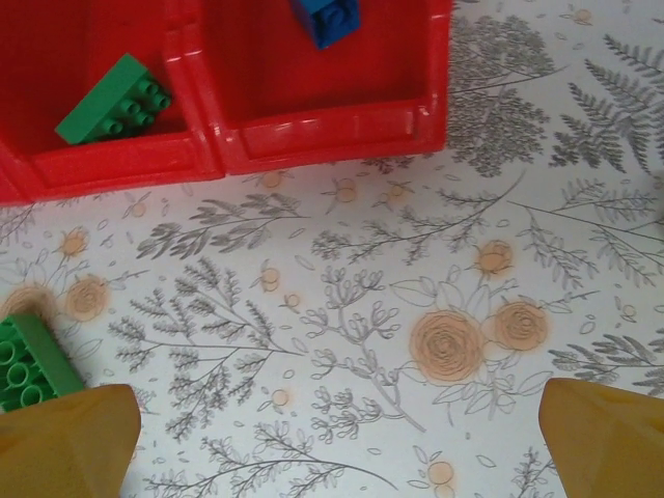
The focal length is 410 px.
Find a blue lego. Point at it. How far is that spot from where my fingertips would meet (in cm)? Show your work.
Where the fingertips would meet: at (340, 403), depth: about 9.3 cm
Blue lego: at (327, 19), depth: about 24.6 cm
Forward = object depth - fingertip depth = 24.6 - 9.3 = 15.3 cm
Right of the fingertips: about -0.6 cm
Down from the fingertips: about -17.6 cm
Distance = sqrt(forward^2 + right^2 + down^2) = sqrt(15.3^2 + (-0.6)^2 + (-17.6)^2) = 23.3 cm
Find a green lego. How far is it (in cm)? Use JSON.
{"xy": [30, 363], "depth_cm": 23.0}
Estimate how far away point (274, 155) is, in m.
0.217
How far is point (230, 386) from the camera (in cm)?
23.2
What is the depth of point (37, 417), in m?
0.074
